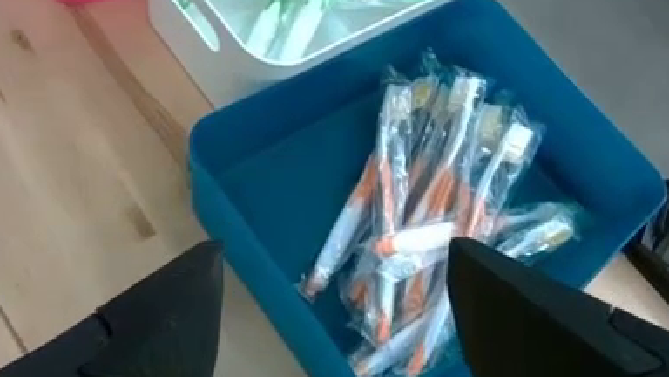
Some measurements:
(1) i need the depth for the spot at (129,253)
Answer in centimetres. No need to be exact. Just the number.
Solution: 30
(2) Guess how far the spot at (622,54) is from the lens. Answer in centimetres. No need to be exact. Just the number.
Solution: 203
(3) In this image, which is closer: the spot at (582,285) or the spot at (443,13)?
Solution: spot at (582,285)
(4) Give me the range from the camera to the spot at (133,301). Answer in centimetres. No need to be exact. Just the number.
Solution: 8
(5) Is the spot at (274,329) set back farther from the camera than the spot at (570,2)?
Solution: no
